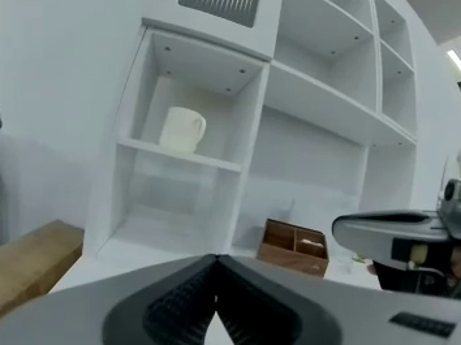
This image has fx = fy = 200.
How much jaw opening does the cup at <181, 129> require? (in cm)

8.4 cm

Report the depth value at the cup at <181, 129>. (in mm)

409 mm

